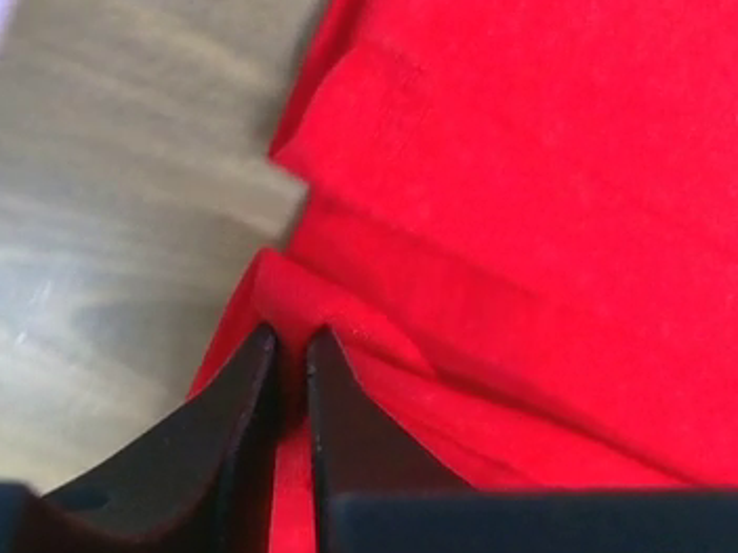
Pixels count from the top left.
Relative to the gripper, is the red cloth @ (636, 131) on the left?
Nope

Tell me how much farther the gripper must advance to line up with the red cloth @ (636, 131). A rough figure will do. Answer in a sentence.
The forward distance from the fingertips along the tool axis to the red cloth @ (636, 131) is 4 centimetres.

